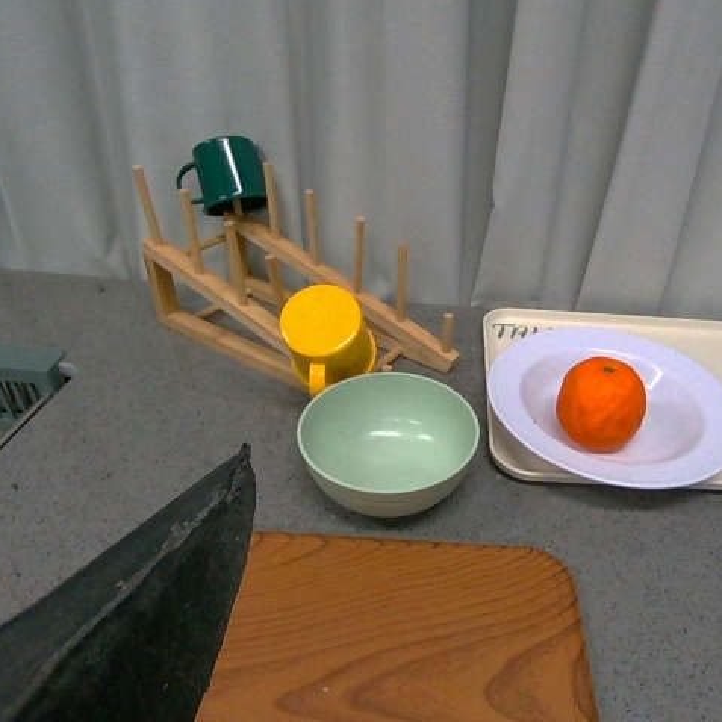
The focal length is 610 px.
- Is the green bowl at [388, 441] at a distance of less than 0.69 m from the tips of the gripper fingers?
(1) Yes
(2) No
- 1
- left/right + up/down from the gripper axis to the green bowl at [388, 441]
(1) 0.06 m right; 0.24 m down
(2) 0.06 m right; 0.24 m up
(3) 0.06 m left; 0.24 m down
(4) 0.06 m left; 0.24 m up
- 3
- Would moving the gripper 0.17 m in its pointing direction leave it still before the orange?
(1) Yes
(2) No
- 1
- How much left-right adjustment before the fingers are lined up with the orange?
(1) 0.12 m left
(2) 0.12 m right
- 2
